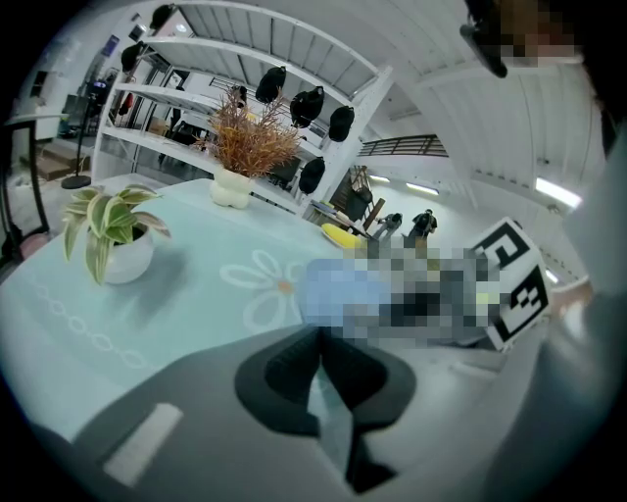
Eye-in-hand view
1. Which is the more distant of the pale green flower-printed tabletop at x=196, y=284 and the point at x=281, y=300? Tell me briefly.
The farther one is the point at x=281, y=300.
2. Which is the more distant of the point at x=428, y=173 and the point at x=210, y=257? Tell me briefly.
The farther one is the point at x=428, y=173.
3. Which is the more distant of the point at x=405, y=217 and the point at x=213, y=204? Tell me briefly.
The farther one is the point at x=405, y=217.
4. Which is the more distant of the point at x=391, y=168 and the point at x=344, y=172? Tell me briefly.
The farther one is the point at x=391, y=168.
